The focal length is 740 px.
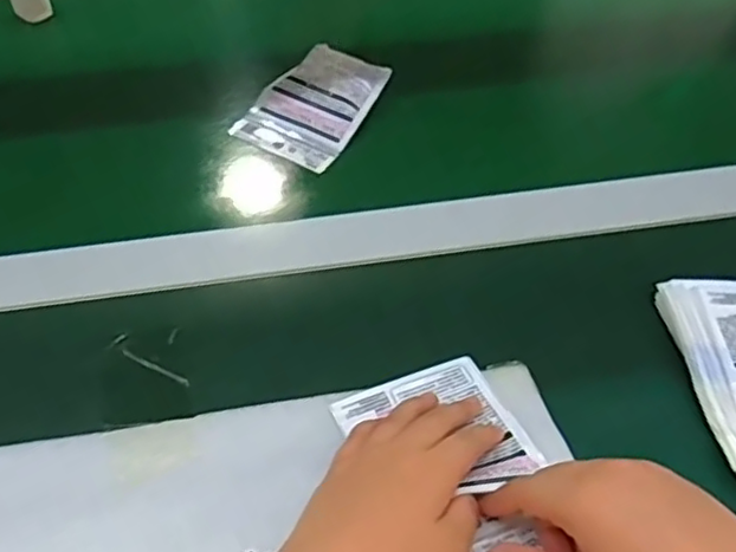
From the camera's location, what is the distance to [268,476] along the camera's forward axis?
411 millimetres

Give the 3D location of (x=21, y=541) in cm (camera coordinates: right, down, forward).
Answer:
(-18.8, 14.5, 37.2)

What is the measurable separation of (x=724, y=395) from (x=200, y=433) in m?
0.32

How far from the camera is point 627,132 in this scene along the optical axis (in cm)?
170.0

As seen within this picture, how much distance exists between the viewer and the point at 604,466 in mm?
346

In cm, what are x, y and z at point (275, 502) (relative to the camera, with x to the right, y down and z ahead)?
(-5.4, 12.9, 40.3)

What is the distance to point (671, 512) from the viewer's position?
1.088 ft

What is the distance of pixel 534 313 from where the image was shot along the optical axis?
0.54m

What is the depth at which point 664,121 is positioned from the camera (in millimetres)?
1615

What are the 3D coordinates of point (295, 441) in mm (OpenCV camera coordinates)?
(-45, 100, 427)

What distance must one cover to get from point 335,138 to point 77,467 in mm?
357

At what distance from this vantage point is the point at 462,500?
1.242ft

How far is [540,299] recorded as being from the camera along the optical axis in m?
0.54

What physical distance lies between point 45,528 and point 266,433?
0.13 m

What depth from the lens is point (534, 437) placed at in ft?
1.43

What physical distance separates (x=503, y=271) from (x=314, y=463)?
8.42 inches
